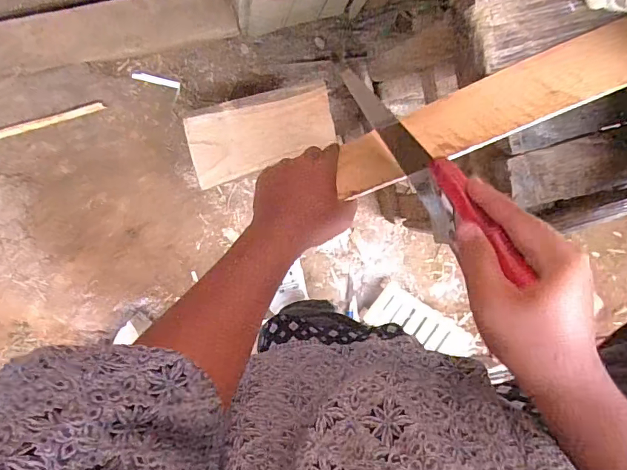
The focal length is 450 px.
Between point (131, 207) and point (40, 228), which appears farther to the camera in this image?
point (131, 207)

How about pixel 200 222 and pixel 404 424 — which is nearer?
pixel 404 424

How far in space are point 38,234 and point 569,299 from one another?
104.7 cm

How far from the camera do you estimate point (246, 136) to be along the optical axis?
1045 mm

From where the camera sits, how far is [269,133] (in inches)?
41.62

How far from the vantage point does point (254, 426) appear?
1.127 feet

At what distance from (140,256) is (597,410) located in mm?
1090

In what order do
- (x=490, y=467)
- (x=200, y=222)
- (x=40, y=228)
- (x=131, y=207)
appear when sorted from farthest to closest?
1. (x=200, y=222)
2. (x=131, y=207)
3. (x=40, y=228)
4. (x=490, y=467)

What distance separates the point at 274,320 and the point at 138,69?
88.7 cm

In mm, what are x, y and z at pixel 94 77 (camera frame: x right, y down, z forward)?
(-548, -394, 1090)

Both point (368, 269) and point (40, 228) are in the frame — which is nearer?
point (40, 228)

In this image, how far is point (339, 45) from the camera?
3.955 feet

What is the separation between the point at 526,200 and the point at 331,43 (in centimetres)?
80.0

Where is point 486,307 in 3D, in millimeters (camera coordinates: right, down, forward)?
(112, 47, 307)

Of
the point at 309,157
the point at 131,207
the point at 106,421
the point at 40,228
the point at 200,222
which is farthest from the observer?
the point at 200,222

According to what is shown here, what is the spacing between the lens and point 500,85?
0.557m

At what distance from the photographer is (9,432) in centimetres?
21.5

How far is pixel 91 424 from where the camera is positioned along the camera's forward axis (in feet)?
0.711

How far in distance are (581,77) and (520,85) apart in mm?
62

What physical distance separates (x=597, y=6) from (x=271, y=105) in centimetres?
64.3

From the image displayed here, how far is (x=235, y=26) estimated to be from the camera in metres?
1.100

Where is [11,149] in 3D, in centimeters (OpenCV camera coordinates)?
(-70.8, -20.1, 100.4)

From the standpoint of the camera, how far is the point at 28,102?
1036 millimetres
